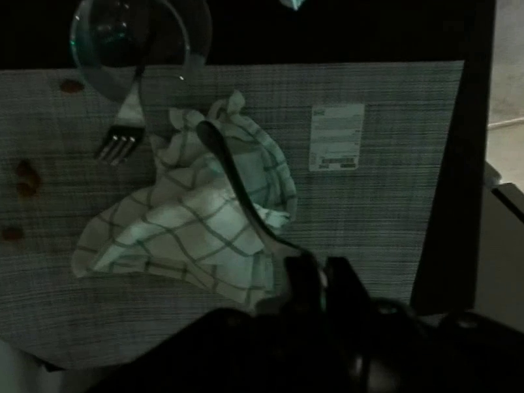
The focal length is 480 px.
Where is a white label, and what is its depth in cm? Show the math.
Pixel: (338, 118)
Opposite edges: (335, 170), (338, 104)
Apparent span = √((338 − 335)² + (170 − 104)²) = 66 px
True span ≈ 5.9 cm
Depth = focal length × true span / apparent span = 480 × 5.9 / 66 = 42.9 cm
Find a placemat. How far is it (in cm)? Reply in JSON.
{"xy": [85, 322], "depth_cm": 53.3}
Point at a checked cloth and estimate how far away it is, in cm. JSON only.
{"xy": [175, 234], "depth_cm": 40.6}
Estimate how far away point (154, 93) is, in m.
0.41
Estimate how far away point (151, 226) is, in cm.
40.1
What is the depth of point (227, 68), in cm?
39.5
